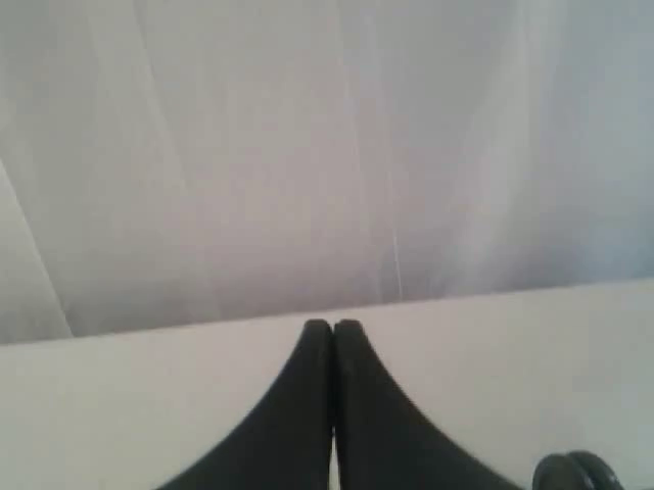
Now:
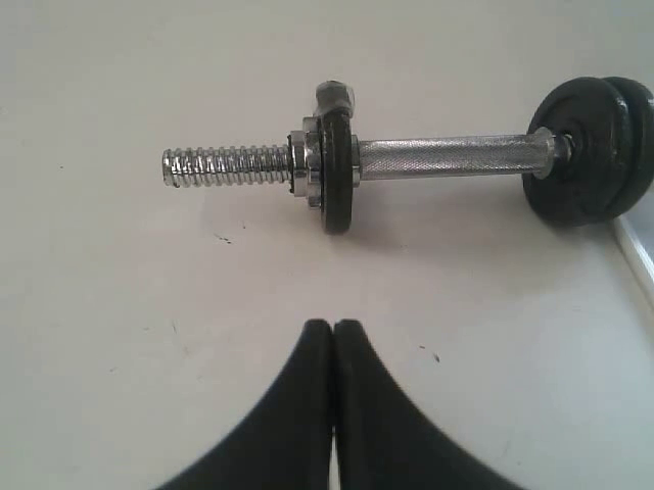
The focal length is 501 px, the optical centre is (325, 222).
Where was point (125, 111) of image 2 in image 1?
hidden
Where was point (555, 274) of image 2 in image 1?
out of view
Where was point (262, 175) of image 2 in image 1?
out of view
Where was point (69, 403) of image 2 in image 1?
out of view
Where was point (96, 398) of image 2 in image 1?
out of view
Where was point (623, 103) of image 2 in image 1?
[590, 482]
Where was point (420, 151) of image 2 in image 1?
out of view
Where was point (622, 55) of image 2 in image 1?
[603, 363]
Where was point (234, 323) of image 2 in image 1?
out of view
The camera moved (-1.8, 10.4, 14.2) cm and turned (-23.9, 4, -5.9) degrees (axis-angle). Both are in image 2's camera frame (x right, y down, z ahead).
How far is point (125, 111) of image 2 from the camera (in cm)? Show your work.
Match in image 1: hidden, so can't triangulate
Depth: about 42.0 cm
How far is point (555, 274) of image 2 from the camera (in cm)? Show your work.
Match in image 1: out of view, so can't triangulate
Depth: about 30.2 cm
